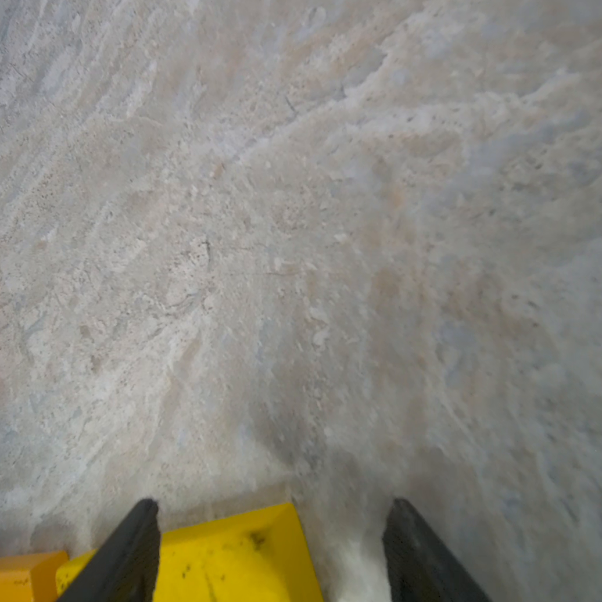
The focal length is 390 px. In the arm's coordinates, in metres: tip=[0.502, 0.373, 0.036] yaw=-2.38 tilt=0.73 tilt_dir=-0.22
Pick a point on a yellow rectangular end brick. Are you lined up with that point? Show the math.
Yellow rectangular end brick: pixel (237, 572)
Where the gripper would land if lowered straight down: (302, 501)
Error right in the picture ≈ -0.013 m
Error up in the picture ≈ -0.015 m
Picture right, in the arm's axes = (cos(yaw), sin(yaw)) = (cos(-2.38), sin(-2.38)) = (-0.724, -0.690)
Picture up, in the arm's axes = (-sin(yaw), cos(yaw)) = (0.690, -0.724)
Move = error right × picture right + error up × picture up = -0.013 × (-0.724, -0.690) + (-0.015) × (0.690, -0.724) = (-0.001, 0.020) m
Target = tip + move = (0.502, 0.373) + (-0.001, 0.020) = (0.501, 0.393) m
Length of the move = √((-0.001)² + 0.020²) = 0.02002 m
Lined up (within 0.02 m)? 0.02002 ≥ 0.02, so no
